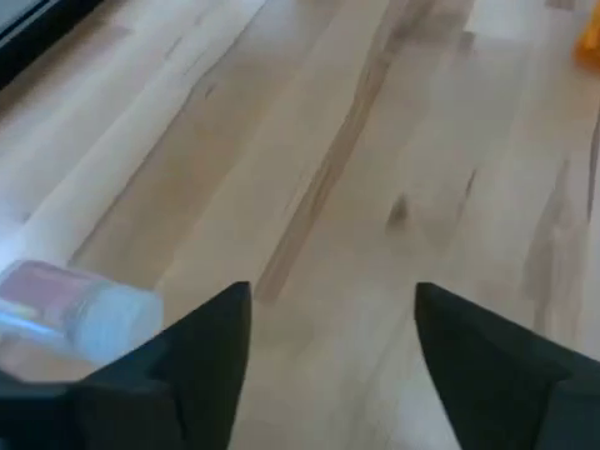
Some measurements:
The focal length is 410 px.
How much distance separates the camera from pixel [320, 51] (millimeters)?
It's about 266 mm away.
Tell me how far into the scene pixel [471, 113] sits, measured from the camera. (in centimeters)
Roughly 23.1 cm.
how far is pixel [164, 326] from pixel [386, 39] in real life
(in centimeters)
Roughly 22.4 cm in a straight line.
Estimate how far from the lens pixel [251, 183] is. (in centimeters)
Maybe 21.5 cm.
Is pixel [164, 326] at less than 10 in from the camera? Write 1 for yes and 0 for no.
1
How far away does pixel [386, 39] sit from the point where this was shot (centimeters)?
Approximately 26.9 cm.
